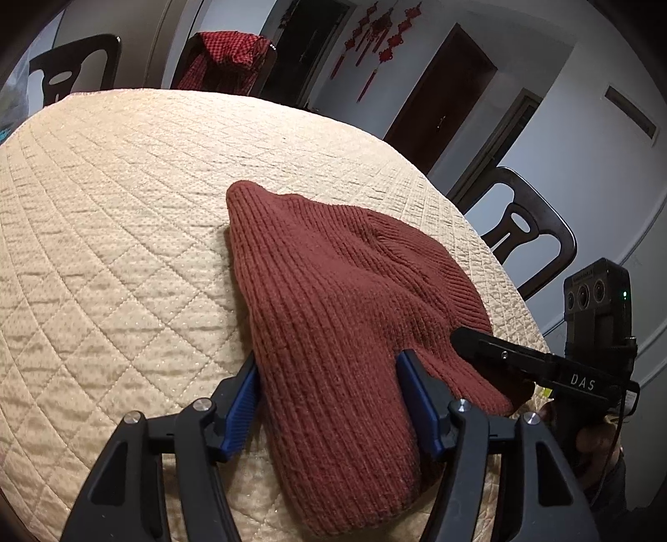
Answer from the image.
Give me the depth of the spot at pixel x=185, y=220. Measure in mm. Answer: 162 millimeters
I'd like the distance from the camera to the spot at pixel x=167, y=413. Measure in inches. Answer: 3.4 inches
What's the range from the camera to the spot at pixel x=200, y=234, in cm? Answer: 16.0 centimeters
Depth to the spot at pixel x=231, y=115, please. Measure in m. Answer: 0.338 meters
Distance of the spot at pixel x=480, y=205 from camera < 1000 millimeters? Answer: yes
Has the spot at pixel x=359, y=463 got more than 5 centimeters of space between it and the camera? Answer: yes
